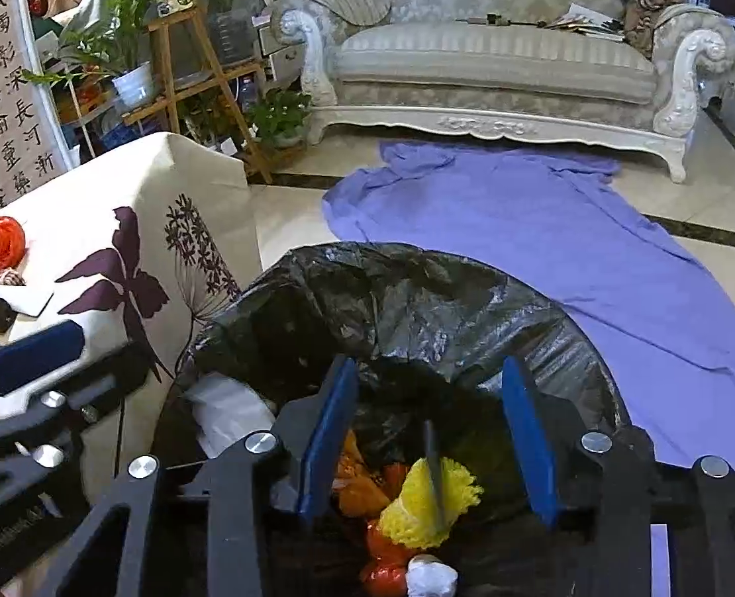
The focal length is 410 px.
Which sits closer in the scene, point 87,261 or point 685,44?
point 87,261

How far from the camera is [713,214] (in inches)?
41.43

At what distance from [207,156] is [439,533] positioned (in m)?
0.455

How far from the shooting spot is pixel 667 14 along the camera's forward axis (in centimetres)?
89.8

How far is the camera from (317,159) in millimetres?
1644

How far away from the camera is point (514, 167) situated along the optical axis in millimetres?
1359

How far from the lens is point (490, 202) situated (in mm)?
1241

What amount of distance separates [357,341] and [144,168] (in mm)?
253

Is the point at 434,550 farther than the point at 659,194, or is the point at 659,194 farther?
the point at 659,194

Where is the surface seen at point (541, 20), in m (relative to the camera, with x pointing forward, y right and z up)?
(1.449, 0.770, 1.292)

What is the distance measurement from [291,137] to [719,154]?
2018 millimetres

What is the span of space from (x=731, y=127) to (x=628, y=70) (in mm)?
1359

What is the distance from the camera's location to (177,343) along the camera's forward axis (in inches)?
12.10

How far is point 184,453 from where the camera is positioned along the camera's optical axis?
0.229m

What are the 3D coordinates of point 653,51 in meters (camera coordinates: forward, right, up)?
(0.986, 0.992, 0.878)

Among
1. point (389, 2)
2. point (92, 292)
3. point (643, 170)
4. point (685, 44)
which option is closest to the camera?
point (92, 292)

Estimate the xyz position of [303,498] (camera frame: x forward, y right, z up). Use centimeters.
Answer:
(7.0, -1.3, -3.8)

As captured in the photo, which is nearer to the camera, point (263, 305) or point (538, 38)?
point (263, 305)

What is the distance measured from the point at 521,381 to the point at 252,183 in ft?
5.428

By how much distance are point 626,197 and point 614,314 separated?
57.8 centimetres

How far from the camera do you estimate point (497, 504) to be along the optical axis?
0.245 metres

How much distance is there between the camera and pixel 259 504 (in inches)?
2.65

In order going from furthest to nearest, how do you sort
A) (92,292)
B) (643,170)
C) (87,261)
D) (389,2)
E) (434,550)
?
(389,2)
(643,170)
(434,550)
(87,261)
(92,292)
